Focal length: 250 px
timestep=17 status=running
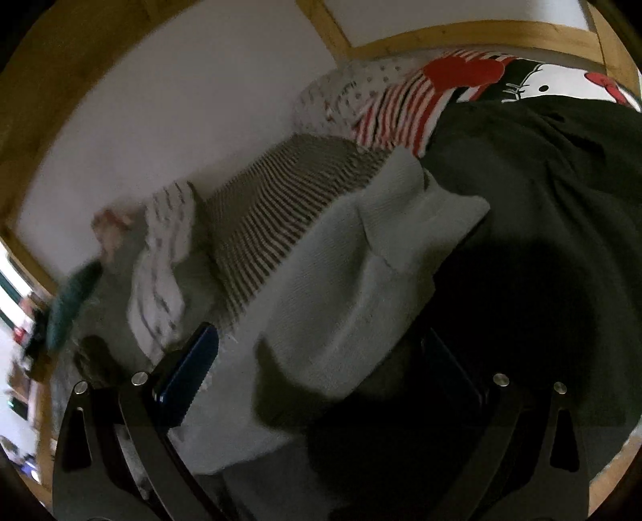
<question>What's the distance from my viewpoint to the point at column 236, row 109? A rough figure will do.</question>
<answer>The depth is 854 millimetres.</answer>
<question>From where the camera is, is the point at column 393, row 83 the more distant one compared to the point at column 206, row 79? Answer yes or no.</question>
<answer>No.</answer>
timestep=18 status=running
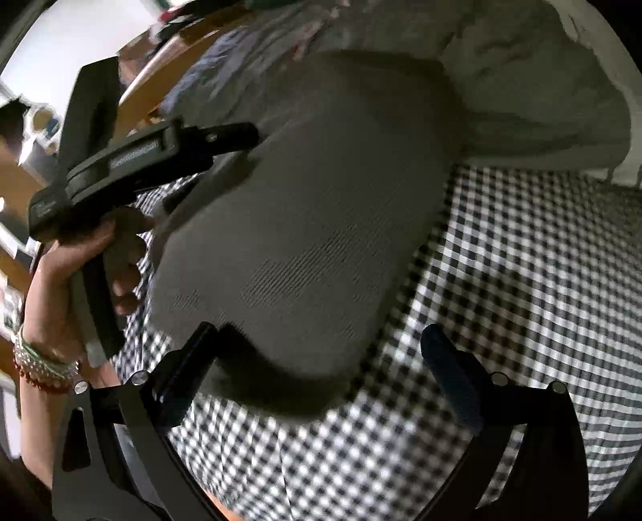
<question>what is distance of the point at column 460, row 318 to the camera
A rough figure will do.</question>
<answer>Depth: 128 millimetres.</answer>
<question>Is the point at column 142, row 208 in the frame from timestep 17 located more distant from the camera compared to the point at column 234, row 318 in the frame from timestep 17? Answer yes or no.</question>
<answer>Yes.</answer>
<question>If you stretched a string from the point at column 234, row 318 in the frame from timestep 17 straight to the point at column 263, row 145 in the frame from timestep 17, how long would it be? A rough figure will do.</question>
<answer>That's roughly 823 millimetres.</answer>
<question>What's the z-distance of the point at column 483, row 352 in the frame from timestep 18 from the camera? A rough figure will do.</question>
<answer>Somewhere near 113 millimetres.</answer>
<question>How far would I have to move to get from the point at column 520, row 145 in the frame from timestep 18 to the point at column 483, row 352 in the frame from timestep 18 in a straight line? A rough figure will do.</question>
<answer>About 187 millimetres apart.</answer>
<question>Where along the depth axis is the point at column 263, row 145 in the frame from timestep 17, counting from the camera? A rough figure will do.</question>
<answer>Its depth is about 983 millimetres.</answer>
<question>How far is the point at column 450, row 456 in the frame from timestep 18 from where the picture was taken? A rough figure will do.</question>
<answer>88 millimetres, roughly.</answer>
